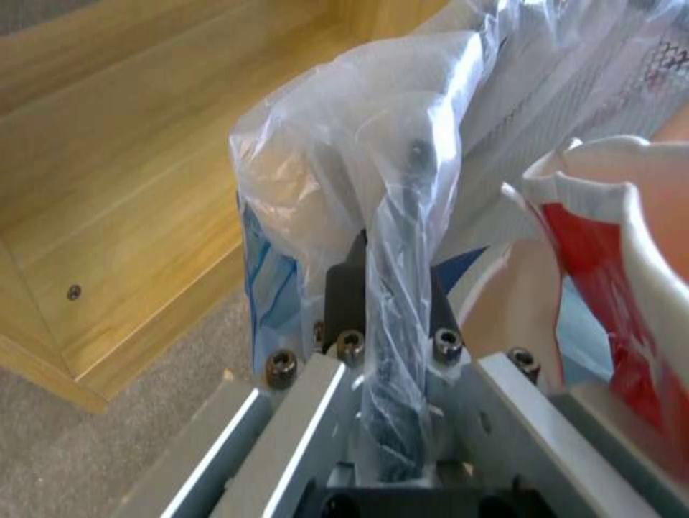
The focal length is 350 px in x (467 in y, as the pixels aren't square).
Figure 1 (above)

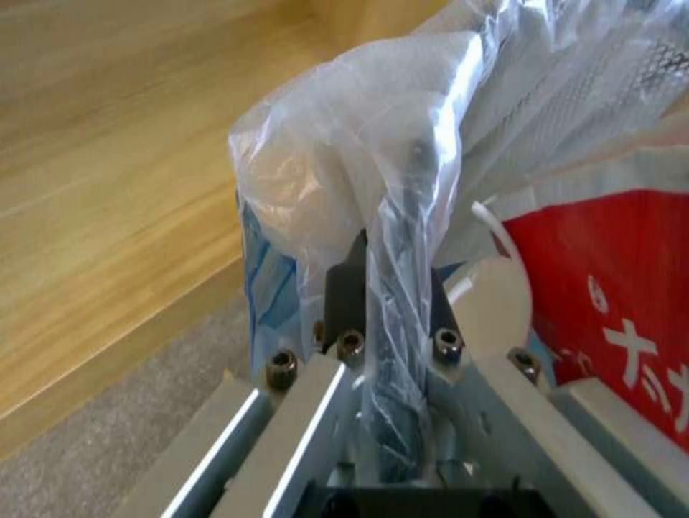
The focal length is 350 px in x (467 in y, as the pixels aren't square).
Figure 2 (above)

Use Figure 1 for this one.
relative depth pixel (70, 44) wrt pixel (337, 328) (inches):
14
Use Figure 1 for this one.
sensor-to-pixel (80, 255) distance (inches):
15
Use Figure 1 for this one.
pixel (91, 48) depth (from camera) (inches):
18
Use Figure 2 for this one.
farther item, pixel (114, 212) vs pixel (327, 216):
pixel (114, 212)
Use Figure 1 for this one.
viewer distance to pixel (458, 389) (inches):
4
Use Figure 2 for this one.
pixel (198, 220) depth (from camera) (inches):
12
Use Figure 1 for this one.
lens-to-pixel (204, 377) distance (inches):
17
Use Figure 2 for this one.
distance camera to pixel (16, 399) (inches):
9
